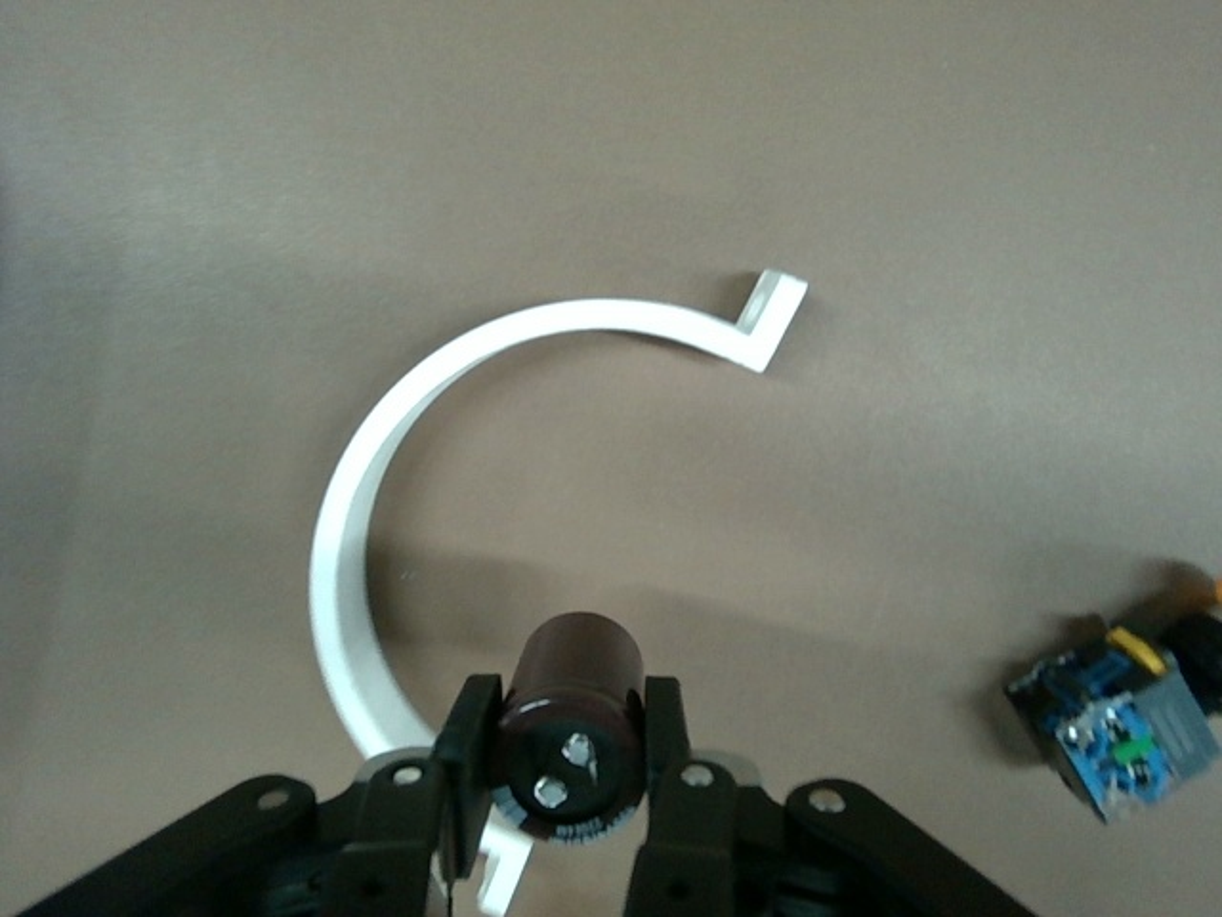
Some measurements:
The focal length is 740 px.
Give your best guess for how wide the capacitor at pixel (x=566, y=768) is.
27 mm
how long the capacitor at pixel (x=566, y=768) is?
48 mm
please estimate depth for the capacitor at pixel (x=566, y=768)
140 mm
